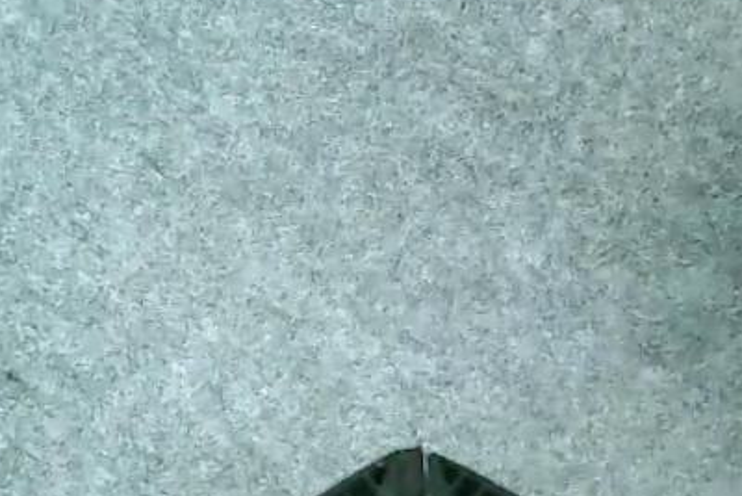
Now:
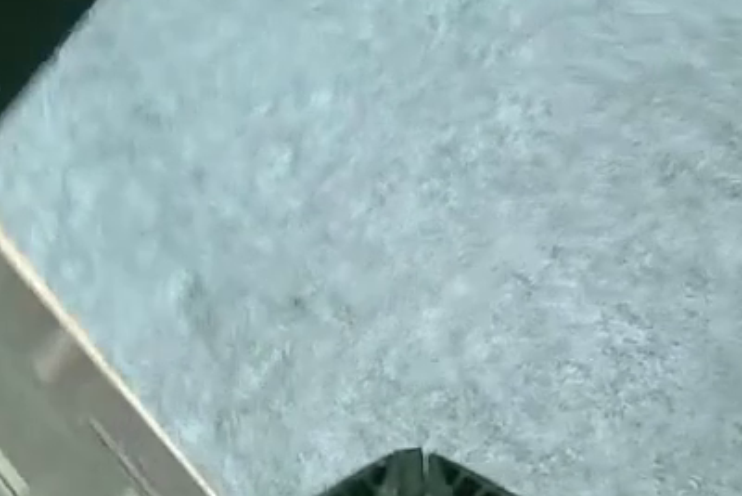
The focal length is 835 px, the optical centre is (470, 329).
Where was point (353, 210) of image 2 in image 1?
[54, 253]
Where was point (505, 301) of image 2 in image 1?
[266, 344]
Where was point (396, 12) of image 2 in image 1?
out of view
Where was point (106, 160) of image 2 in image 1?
out of view
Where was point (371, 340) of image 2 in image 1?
[115, 410]
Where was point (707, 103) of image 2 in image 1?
[465, 70]
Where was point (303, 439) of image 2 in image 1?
out of view
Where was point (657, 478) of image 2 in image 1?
out of view
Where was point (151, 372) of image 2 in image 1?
out of view
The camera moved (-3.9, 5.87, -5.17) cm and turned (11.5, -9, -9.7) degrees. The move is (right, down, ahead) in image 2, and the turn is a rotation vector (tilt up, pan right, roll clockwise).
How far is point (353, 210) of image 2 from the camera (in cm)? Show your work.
Same point in image 1: (54, 253)
Lens distortion: small
With the camera's turn undone = (54, 253) rotated by (-11.5, 9, 9.7) degrees = (212, 366)
Disparity in y = 366 - 210 = 156 px
Pixels from centre = 366 - 329 = 37 px
Depth = (focal length * move down - pixels from centre * move ahead) / disparity = (835 * 5.87 - 37 * (-5.17)) / 156 = (4901.45 - (-191.29)) / 156 = 5092.74 / 156 = 32.6 cm
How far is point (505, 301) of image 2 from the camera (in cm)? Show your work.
Same point in image 1: (266, 344)
Lens distortion: small
With the camera's turn undone = (266, 344) rotated by (-11.5, 9, 9.7) degrees = (384, 488)
Disparity in y = 488 - 301 = 187 px
Pixels from centre = 488 - 329 = 159 px
Depth = (focal length * move down - pixels from centre * move ahead) / disparity = (835 * 5.87 - 159 * (-5.17)) / 187 = (4901.45 - (-822.03)) / 187 = 5723.48 / 187 = 30.6 cm
